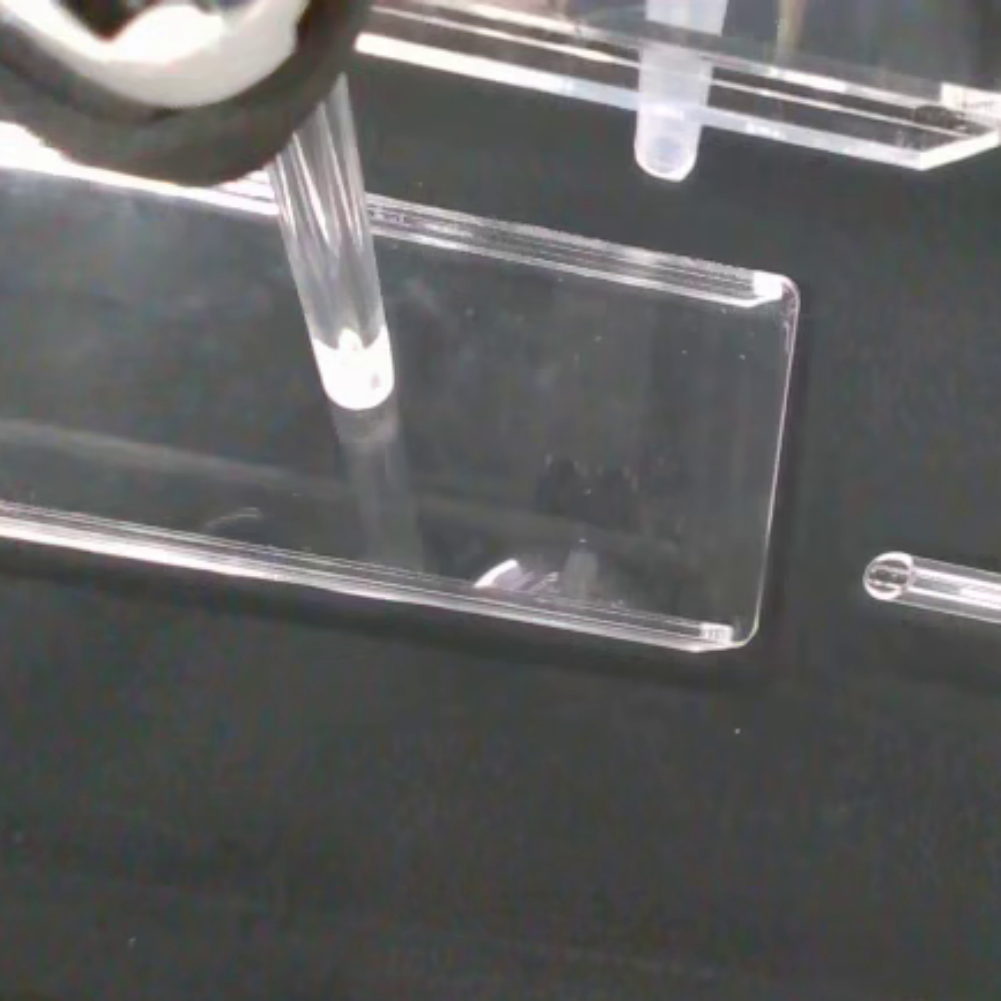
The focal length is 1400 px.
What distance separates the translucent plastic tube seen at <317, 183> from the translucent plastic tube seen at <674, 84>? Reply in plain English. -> Straight-line distance, the translucent plastic tube seen at <317, 183> to the translucent plastic tube seen at <674, 84>: 107 mm.
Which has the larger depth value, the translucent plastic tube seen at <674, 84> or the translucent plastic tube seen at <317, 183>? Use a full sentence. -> Looking at the translucent plastic tube seen at <674, 84> and the translucent plastic tube seen at <317, 183>, the one further back is the translucent plastic tube seen at <317, 183>.
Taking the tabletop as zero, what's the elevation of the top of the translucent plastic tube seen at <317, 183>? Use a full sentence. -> Measured up from the tabletop, the highest point of the translucent plastic tube seen at <317, 183> is at 110 mm.
